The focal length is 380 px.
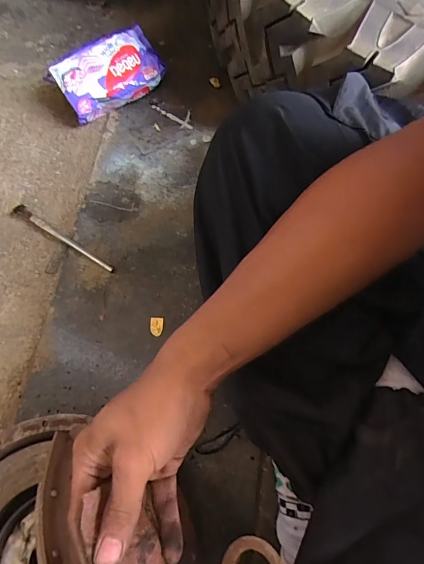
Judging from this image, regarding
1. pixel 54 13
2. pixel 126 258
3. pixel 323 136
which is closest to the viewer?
pixel 323 136

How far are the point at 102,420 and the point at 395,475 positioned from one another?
0.758 ft

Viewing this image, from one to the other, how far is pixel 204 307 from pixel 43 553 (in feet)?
0.796

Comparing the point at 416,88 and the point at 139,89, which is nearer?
the point at 416,88

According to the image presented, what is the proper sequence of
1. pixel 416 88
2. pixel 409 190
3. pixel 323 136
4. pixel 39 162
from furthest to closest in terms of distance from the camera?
pixel 39 162, pixel 416 88, pixel 323 136, pixel 409 190

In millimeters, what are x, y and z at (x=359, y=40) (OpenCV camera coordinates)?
(145, -239, 375)

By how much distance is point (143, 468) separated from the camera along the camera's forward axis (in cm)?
24.5

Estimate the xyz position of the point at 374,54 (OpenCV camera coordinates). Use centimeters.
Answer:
(16.0, -22.5, 37.6)

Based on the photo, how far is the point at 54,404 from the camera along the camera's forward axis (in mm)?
452

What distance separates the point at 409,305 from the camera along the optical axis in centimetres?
32.2

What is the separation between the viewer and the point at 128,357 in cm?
46.9

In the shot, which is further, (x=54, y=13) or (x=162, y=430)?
(x=54, y=13)

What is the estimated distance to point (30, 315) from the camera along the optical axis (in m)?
0.486

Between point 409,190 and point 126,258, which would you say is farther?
point 126,258

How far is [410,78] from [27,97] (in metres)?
0.545

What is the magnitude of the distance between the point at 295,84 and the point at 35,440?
481 mm

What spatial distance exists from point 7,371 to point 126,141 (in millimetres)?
362

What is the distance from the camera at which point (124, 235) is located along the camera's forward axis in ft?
1.722

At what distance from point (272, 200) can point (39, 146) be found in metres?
0.425

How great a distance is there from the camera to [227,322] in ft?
0.898

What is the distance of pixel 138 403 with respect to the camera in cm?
25.9

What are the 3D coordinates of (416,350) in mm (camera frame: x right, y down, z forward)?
(179, 60, 333)

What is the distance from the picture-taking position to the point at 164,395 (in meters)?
0.259
